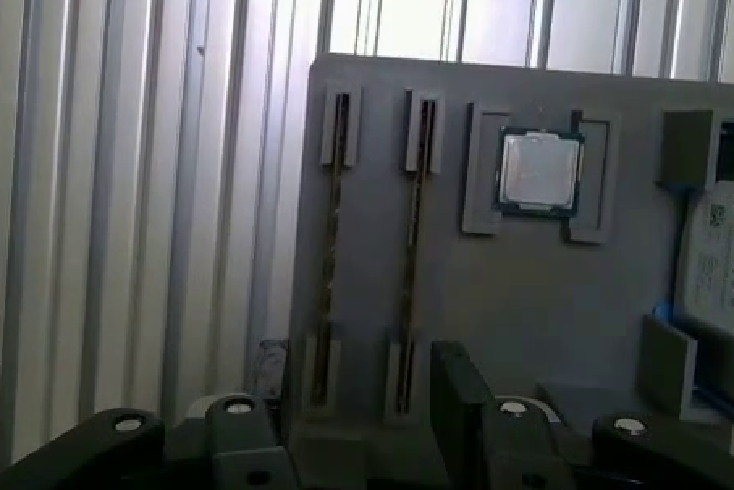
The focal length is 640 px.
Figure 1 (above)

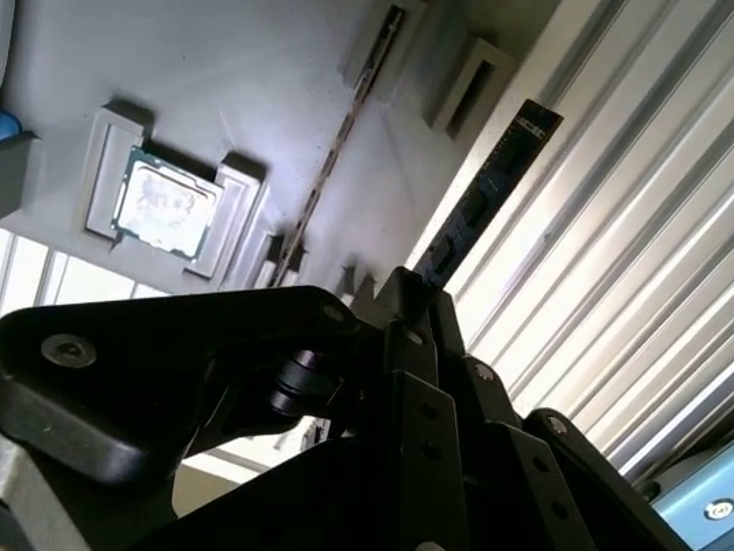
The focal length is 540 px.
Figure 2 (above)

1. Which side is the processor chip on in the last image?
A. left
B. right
A. left
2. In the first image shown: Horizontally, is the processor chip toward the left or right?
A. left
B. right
B. right
